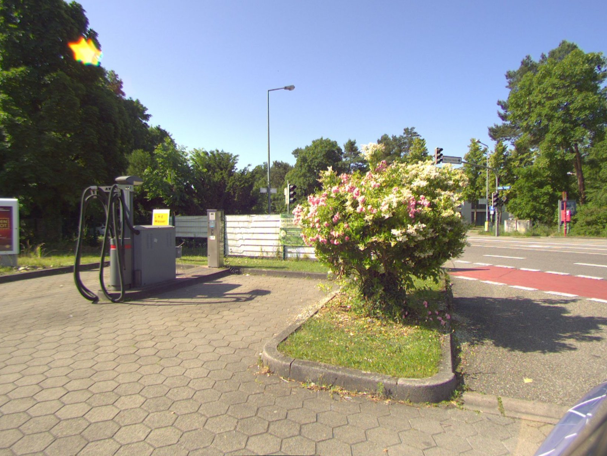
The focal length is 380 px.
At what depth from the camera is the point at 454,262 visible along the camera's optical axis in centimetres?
1177

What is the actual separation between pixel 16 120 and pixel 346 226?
12899 mm

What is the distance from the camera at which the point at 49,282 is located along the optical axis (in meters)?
7.92

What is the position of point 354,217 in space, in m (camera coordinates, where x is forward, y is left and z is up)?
(4.84, -0.64, 0.13)

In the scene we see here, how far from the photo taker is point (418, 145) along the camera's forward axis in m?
57.3

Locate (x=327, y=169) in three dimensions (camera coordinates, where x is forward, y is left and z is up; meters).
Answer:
(6.01, -0.38, 0.89)

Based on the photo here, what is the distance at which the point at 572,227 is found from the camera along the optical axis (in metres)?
27.2

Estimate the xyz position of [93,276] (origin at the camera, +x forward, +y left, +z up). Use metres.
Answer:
(8.60, 4.97, -1.11)

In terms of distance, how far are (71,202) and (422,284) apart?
112ft

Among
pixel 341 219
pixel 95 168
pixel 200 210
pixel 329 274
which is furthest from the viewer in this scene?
pixel 200 210

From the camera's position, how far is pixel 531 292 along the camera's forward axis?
304 inches

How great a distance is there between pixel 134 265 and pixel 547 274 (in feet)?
30.9

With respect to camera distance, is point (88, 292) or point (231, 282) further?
point (231, 282)

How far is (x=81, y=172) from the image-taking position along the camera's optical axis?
1355cm

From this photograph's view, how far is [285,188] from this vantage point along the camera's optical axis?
23013mm

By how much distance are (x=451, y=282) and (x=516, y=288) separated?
4.07 feet

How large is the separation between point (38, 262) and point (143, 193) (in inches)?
394

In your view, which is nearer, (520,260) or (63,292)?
(63,292)

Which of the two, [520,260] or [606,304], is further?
[520,260]

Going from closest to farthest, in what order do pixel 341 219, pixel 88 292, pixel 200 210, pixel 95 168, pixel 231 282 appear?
pixel 341 219
pixel 88 292
pixel 231 282
pixel 95 168
pixel 200 210

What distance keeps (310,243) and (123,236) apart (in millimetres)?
3842

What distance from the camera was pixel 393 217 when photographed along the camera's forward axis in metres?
4.65

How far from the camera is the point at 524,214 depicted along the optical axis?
34820mm
